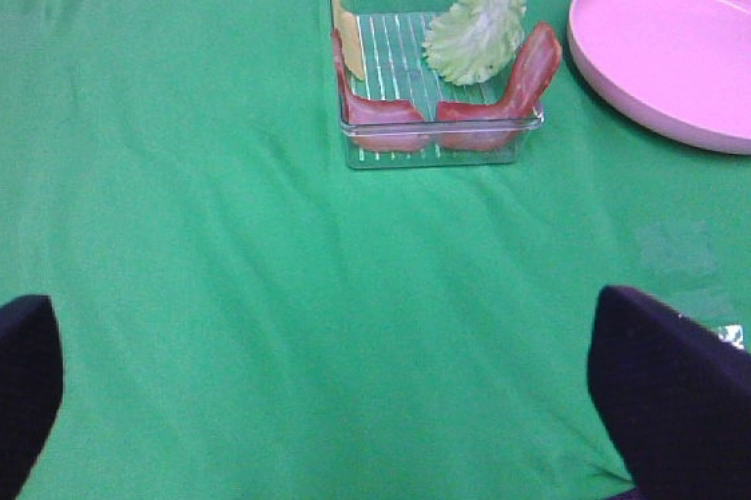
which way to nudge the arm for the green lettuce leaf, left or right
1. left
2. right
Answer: 2
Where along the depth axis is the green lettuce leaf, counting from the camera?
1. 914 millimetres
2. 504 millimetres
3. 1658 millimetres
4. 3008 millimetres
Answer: 2
